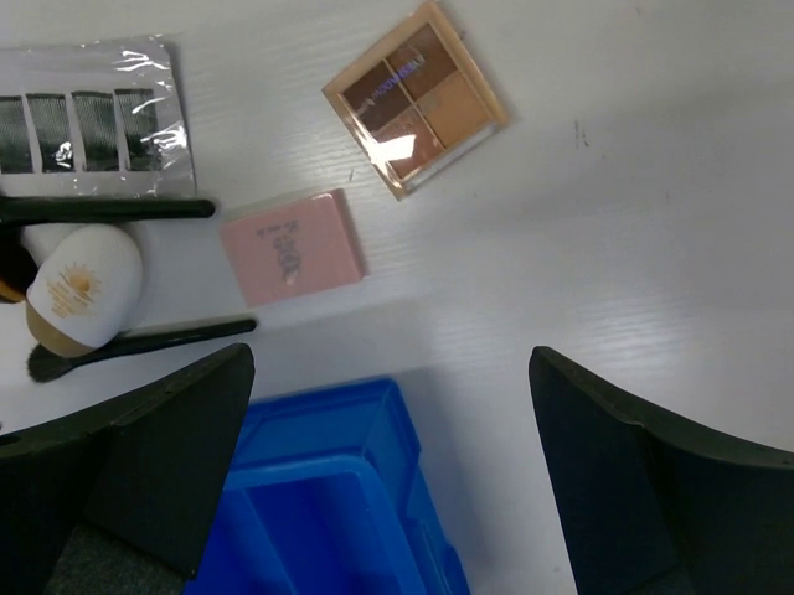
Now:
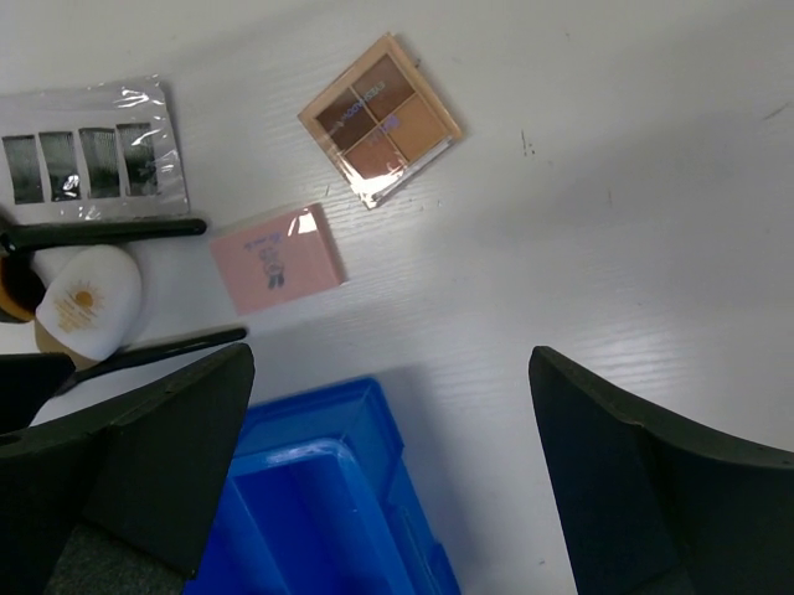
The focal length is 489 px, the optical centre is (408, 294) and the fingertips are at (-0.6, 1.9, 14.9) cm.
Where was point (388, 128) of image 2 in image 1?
[424, 109]
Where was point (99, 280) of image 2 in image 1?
[96, 263]
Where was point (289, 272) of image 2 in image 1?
[306, 263]
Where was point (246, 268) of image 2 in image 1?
[258, 256]
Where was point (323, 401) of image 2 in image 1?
[338, 401]
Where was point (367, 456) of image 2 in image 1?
[386, 465]
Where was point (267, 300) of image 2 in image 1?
[280, 292]
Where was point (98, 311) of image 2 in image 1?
[95, 296]
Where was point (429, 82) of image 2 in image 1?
[474, 58]
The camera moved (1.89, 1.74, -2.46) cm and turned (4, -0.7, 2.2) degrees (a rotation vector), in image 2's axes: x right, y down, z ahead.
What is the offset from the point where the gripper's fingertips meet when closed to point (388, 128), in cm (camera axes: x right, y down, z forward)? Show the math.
Same point in image 1: (424, 109)
Lens distortion: small
Corrected for the turn = (424, 109) rotated by (-4, 0.7, -2.2) degrees = (423, 146)
Disparity in x = 423 - 388 = 35 px
Pixels from centre = 423 - 408 = 15 px
Depth = (focal length * move right - pixels from centre * move ahead) / disparity = (489 * 1.89 - 15 * (-2.46)) / 35 = (924.21 - (-36.9)) / 35 = 961.11 / 35 = 27.5 cm
Right of the camera = (x - centre x) * depth / focal length = (388 - 408) * 27.5 / 489 = -1.1 cm
Down from the camera = (y - centre y) * depth / focal length = (128 - 294) * 27.5 / 489 = -9.3 cm
Offset = (right, down, depth) - fingertips = (-1.1, -9.3, 27.5) - (-0.6, 1.9, 14.9) = (-0.5, -11.2, 12.6) cm
Would the fingertips close on that exact spot? no
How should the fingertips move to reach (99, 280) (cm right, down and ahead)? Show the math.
Same point in image 1: (96, 263)
Lens distortion: small
Corrected for the turn = (96, 263) rotated by (-4, 0.7, -2.2) degrees = (104, 309)
Disparity in y = 309 - 280 = 29 px
Pixels from centre = 309 - 294 = 15 px
Depth = (focal length * move down - pixels from centre * move ahead) / disparity = (489 * 1.74 - 15 * (-2.46)) / 29 = (850.86 - (-36.9)) / 29 = 887.76 / 29 = 30.6 cm
Right of the camera: about -19.6 cm
Down from the camera: about -0.8 cm
Offset = (right, down, depth) - fingertips = (-19.6, -0.8, 30.6) - (-0.6, 1.9, 14.9) = (-19.0, -2.7, 15.7) cm
Would the fingertips close on that exact spot? no
